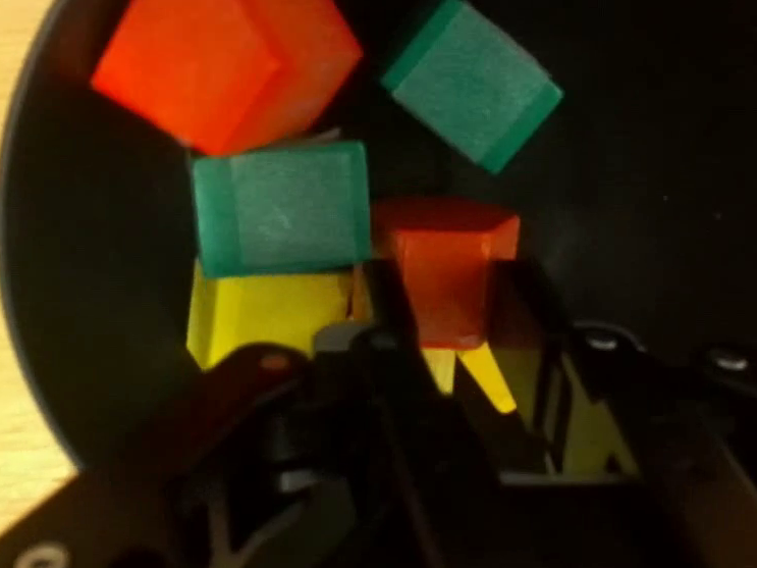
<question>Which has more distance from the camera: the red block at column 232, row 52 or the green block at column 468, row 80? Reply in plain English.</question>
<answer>Given the green block at column 468, row 80 and the red block at column 232, row 52, the farther one from the lens is the green block.</answer>
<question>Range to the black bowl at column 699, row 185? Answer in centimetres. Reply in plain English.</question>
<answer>The black bowl at column 699, row 185 appears at a camera distance of 17.7 centimetres.</answer>
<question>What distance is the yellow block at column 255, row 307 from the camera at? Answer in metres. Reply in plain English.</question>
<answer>From the viewpoint of this photo, the yellow block at column 255, row 307 is 0.170 metres away.</answer>
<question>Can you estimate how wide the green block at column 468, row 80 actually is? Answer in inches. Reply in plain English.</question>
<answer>The width of the green block at column 468, row 80 is 1.5 inches.</answer>
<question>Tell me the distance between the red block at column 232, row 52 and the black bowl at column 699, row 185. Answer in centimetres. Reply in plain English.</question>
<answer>Between the red block at column 232, row 52 and the black bowl at column 699, row 185, the distance is 11.7 centimetres.</answer>
